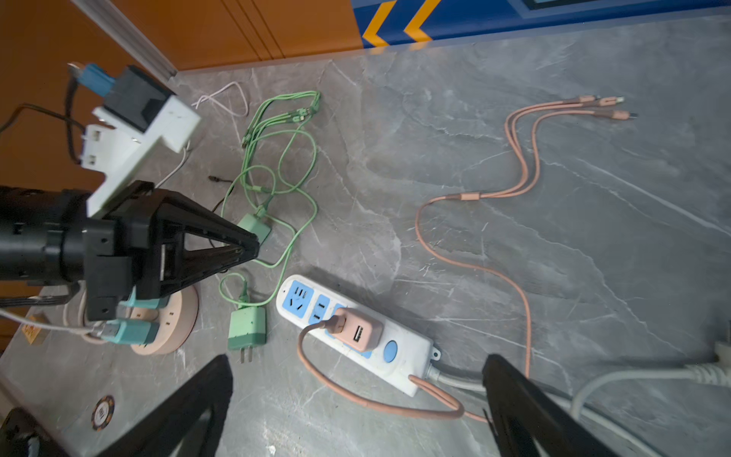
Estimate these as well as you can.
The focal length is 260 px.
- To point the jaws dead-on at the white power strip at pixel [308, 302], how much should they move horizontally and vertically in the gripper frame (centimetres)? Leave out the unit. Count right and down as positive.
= -6.1, 13.0
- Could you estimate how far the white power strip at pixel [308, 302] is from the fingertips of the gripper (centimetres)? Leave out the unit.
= 22.6
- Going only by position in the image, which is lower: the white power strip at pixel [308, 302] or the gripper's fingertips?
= the gripper's fingertips
